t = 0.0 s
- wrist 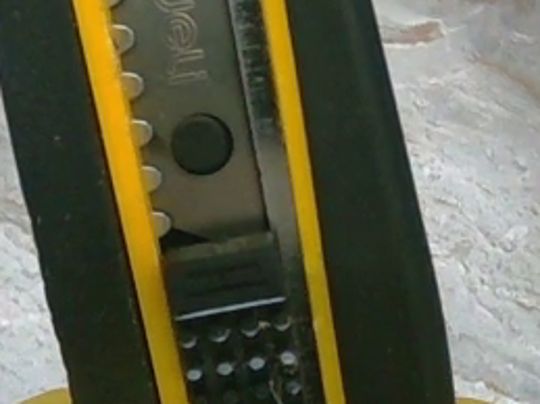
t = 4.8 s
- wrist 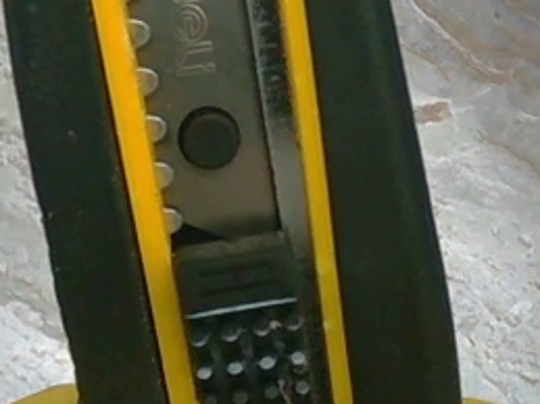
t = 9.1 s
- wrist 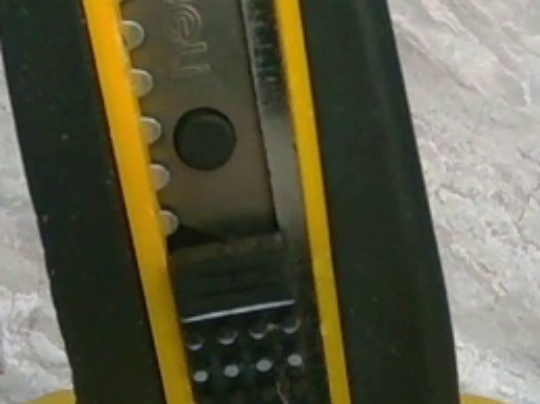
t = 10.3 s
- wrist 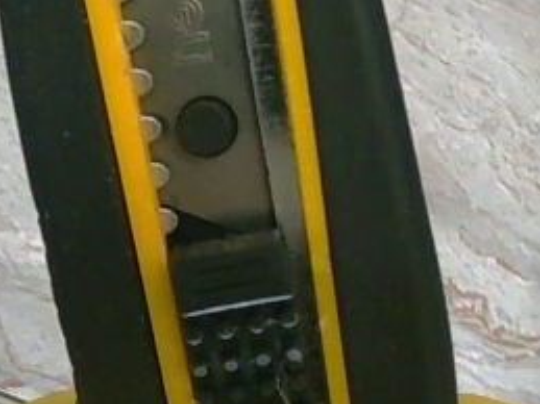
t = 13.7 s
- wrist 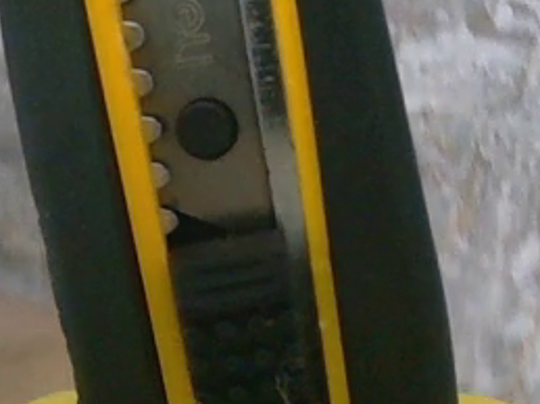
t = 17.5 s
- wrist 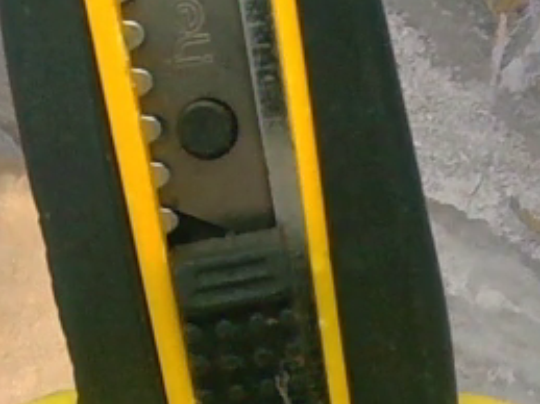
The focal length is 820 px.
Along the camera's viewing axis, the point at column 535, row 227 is 240 mm out.
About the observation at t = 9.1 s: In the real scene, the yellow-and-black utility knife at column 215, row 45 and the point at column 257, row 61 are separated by 4 mm, point to point.
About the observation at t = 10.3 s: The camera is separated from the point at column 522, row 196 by 262 mm.
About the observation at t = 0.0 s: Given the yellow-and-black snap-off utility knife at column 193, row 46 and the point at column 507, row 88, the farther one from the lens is the point at column 507, row 88.
